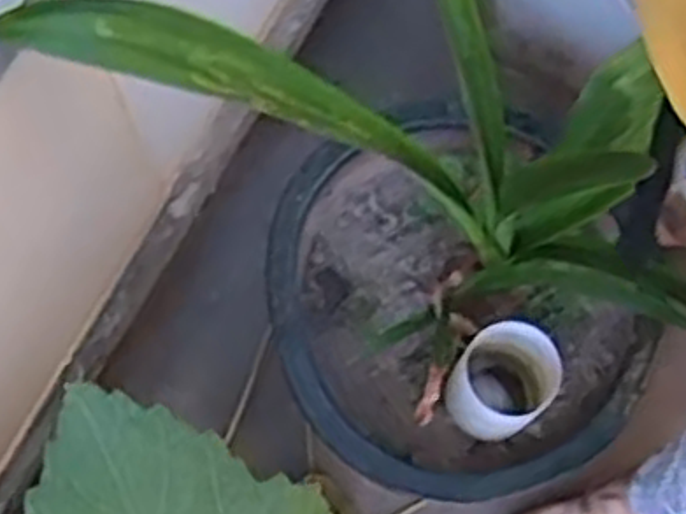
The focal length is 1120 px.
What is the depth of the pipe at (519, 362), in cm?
114.7
